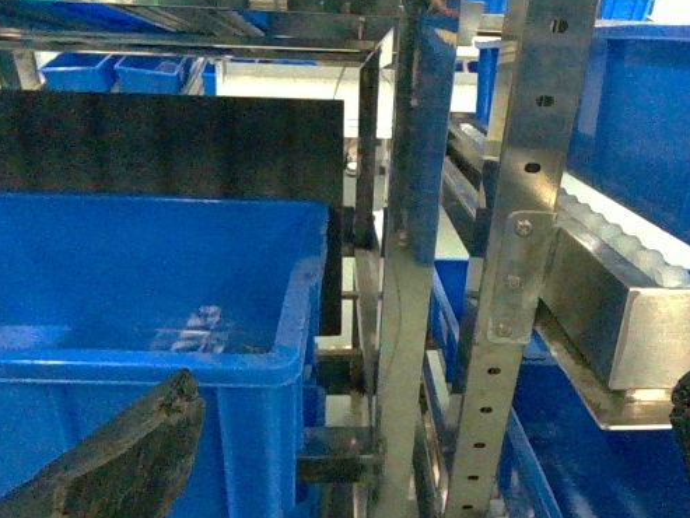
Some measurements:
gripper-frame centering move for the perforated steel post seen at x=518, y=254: 92 mm to the right / 150 mm down.
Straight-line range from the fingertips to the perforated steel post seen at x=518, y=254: 362 mm.
